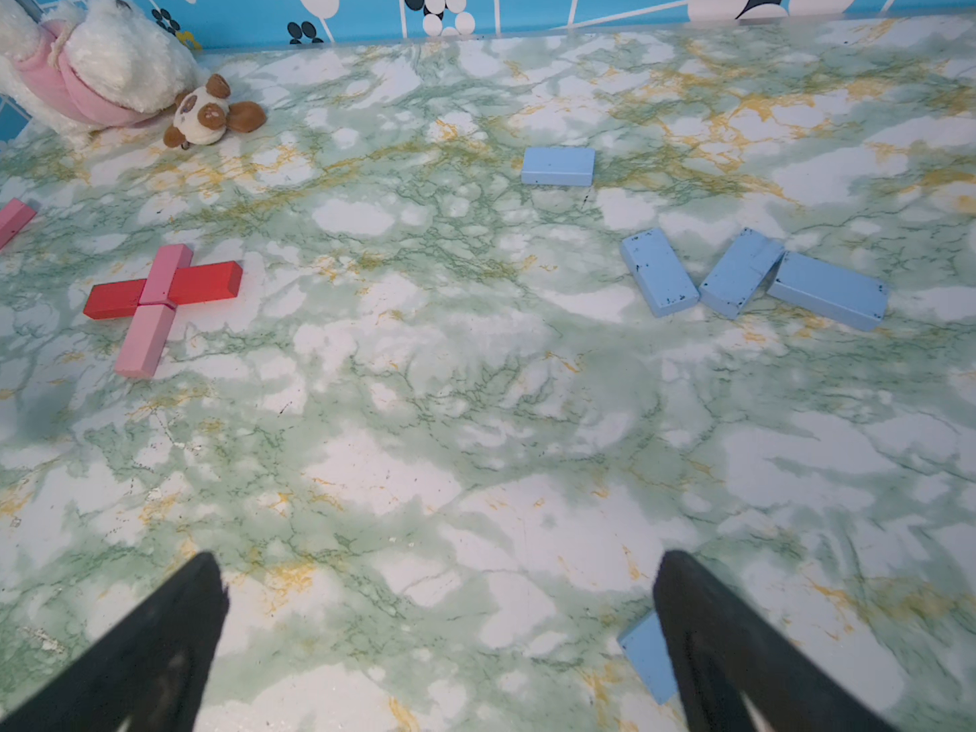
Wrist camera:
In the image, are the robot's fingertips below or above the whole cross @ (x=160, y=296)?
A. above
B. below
B.
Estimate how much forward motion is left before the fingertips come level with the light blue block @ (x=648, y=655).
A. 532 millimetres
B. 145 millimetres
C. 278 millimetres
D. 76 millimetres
D.
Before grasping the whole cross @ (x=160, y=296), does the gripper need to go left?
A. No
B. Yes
B.
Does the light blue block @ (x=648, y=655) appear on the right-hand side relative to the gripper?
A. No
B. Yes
B.
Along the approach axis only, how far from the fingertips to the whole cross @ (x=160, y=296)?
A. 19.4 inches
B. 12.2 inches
B.
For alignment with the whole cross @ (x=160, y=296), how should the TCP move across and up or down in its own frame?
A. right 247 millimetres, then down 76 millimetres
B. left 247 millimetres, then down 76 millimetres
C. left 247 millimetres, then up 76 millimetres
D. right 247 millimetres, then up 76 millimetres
B.
